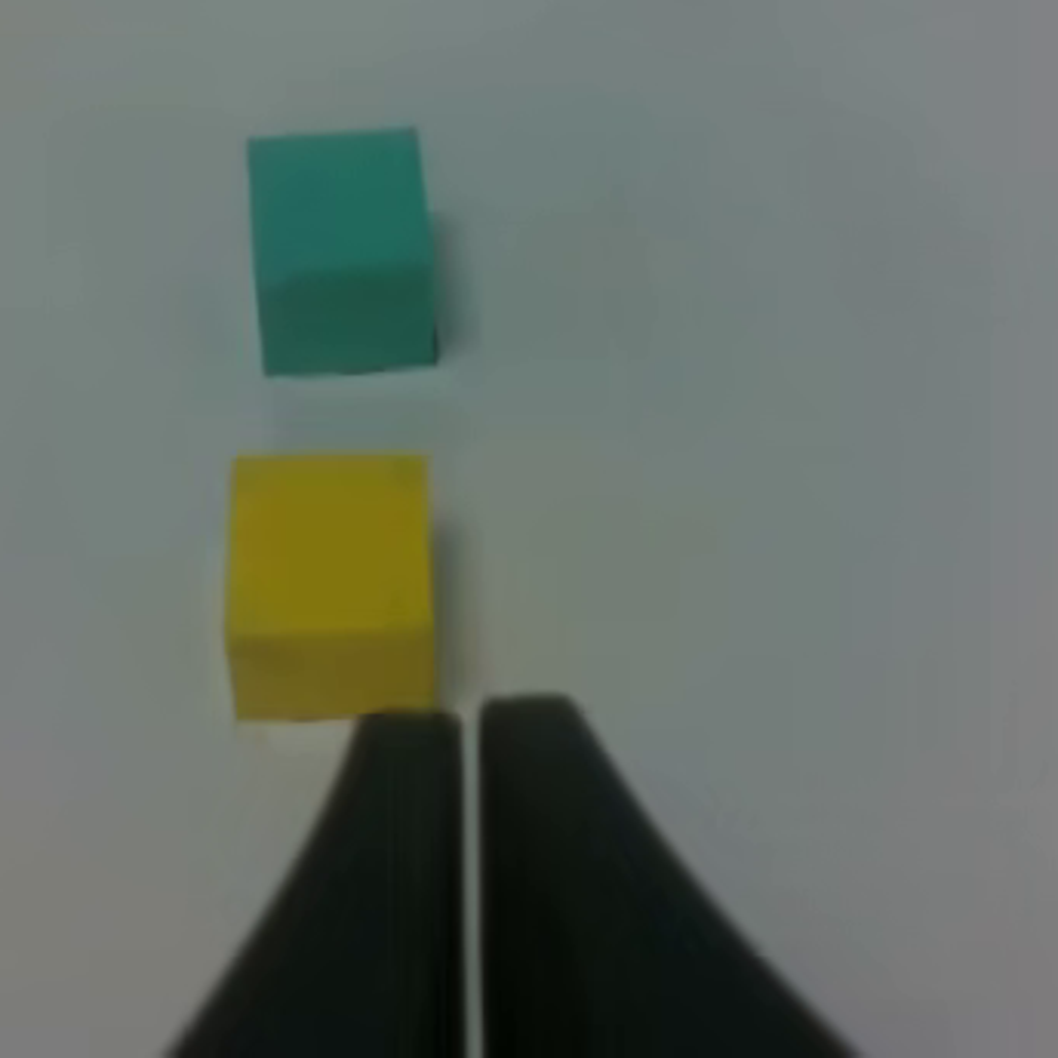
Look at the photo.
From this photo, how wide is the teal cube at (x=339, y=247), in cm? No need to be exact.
4 cm
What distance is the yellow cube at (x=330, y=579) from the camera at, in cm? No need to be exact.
36 cm
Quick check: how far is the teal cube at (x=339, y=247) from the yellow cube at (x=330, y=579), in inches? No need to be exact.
3 in
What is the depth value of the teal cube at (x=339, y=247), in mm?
414 mm
